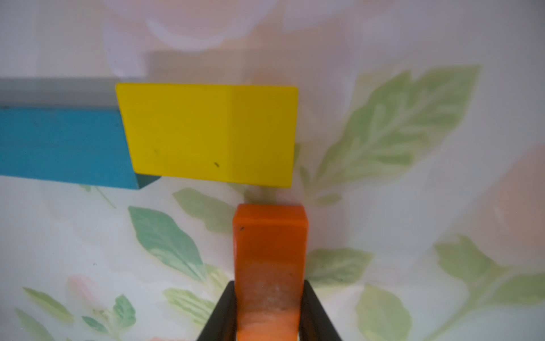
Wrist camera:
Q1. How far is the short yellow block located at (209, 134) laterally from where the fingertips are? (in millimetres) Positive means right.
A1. -20

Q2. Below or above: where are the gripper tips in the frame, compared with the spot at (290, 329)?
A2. above

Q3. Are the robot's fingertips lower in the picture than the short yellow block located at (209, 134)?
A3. yes

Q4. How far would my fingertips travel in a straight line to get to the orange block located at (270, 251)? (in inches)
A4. 1.2

